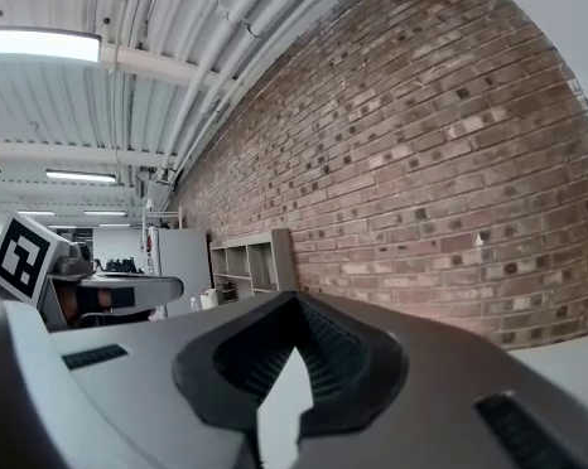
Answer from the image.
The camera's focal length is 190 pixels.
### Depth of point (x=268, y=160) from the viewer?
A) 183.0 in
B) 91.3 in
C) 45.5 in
C) 45.5 in

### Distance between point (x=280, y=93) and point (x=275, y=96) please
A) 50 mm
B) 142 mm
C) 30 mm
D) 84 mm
A) 50 mm

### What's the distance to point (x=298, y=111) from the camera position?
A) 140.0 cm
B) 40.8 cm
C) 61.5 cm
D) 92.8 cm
D) 92.8 cm

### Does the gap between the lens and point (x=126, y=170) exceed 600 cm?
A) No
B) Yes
A) No

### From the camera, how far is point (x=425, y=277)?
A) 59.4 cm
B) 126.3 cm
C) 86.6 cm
A) 59.4 cm

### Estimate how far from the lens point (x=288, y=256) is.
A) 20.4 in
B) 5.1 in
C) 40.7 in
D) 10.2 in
C) 40.7 in

